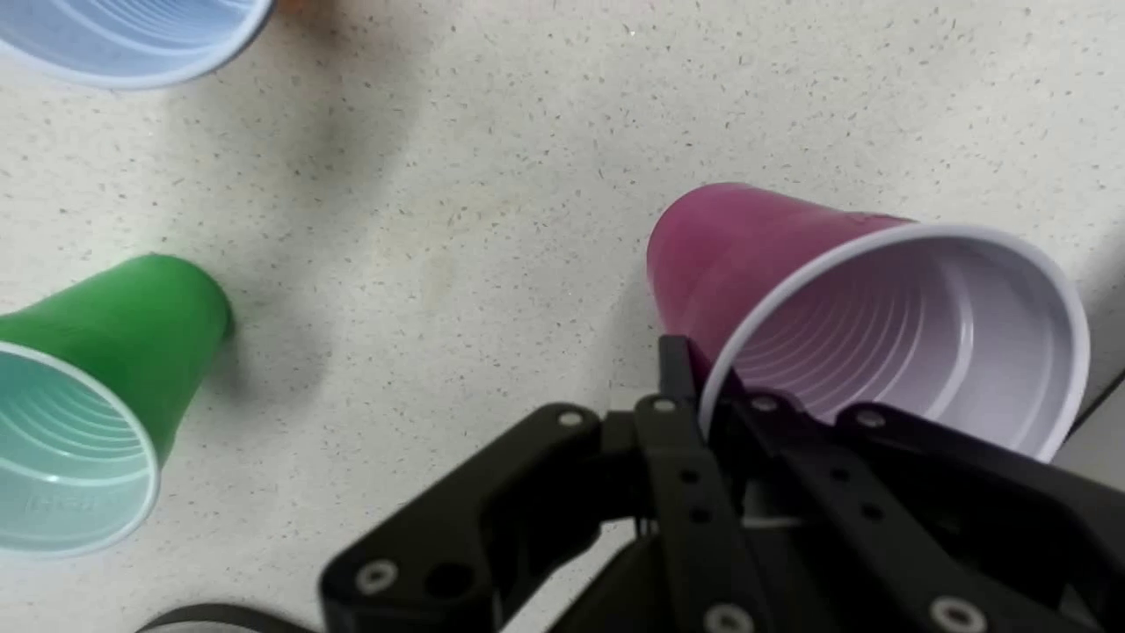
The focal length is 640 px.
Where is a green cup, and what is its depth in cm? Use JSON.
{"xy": [107, 348], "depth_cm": 21.6}
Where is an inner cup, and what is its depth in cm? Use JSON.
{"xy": [76, 447], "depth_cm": 25.0}
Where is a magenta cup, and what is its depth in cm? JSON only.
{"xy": [853, 306], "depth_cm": 21.7}
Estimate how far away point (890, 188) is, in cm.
32.7
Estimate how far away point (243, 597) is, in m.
0.402
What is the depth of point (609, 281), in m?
0.332
